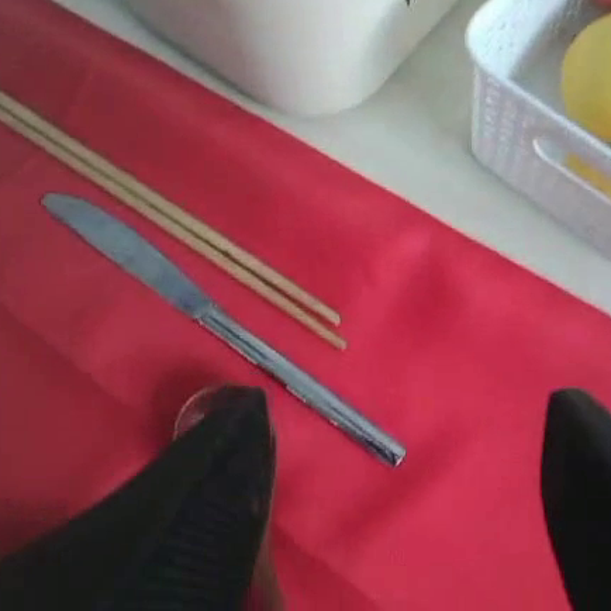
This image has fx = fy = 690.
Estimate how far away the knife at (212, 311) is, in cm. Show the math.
Real size ≈ 20.6 cm
Edge pixels: (52, 193), (405, 454)
Size in the image = sqrt((405 - 52)^2 + (454 - 193)^2) = 439 px
Depth = focal length * real size / size in the image = 690 * 20.6 / 439 = 32.4 cm
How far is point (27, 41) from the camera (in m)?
0.36
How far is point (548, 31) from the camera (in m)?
0.35
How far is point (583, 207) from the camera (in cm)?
30.5
